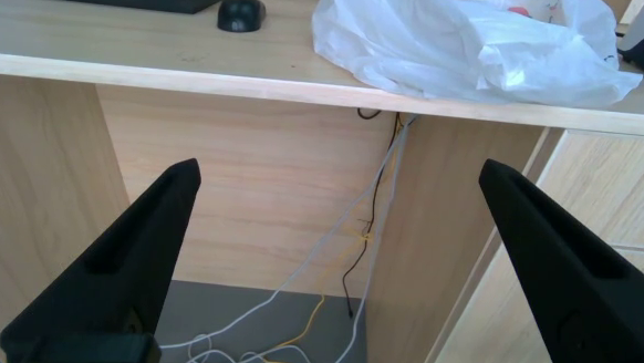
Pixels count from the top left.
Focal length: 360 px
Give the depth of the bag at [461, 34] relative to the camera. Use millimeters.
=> approximately 245 mm
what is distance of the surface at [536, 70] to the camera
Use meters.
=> approximately 0.240 m
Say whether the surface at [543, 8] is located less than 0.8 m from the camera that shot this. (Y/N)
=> Y
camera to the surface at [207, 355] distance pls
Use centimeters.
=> approximately 107.9 cm
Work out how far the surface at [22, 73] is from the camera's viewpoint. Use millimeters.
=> approximately 289 mm
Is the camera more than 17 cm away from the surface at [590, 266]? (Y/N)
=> N
